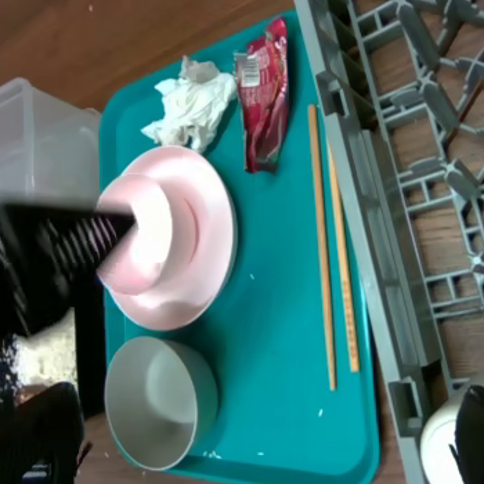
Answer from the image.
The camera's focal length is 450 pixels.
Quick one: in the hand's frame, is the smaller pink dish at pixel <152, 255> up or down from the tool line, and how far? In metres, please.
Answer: down 0.113 metres
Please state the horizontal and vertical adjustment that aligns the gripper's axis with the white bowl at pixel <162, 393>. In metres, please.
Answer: left 0.110 metres, down 0.260 metres
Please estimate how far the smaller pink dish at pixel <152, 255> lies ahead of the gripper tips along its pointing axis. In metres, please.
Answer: 0.306 metres
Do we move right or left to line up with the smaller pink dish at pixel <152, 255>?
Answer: left
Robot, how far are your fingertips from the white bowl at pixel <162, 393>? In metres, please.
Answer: 0.400 metres
